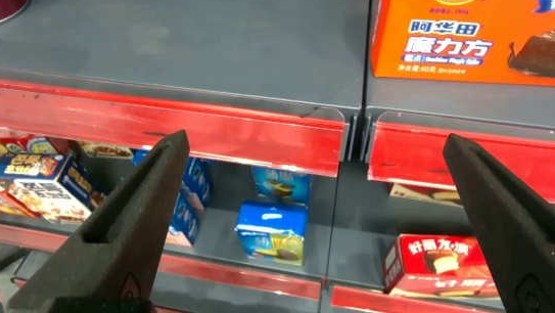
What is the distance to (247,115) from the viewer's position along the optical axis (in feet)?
0.727

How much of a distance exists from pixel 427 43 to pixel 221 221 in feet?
1.660

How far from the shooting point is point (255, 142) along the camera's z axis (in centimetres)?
23.5

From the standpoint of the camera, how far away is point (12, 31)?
285 millimetres

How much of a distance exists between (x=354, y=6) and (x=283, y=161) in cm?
14.9

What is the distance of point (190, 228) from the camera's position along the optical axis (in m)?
0.589

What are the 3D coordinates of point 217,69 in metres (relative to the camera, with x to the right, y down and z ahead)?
(-0.044, -0.064, 0.245)

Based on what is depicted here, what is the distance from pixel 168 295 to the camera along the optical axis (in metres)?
0.645

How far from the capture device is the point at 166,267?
626mm

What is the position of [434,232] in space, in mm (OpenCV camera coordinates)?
(292, 142, 608)

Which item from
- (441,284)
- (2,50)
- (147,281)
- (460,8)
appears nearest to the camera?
(147,281)

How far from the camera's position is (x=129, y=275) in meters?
0.080

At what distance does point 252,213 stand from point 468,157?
1.366ft

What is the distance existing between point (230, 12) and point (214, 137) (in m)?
0.116

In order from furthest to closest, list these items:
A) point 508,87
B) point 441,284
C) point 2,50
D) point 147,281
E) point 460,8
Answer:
1. point 441,284
2. point 2,50
3. point 508,87
4. point 460,8
5. point 147,281

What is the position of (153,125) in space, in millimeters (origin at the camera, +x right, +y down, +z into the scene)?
(-88, -22, 243)

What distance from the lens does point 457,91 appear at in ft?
0.721

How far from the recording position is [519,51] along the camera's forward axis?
0.198 metres

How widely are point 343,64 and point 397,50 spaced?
41 mm

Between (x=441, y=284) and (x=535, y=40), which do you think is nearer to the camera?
(x=535, y=40)

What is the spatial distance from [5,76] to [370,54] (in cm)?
26.9

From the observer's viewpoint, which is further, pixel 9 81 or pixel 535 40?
pixel 9 81

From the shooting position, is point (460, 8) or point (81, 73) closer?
point (460, 8)
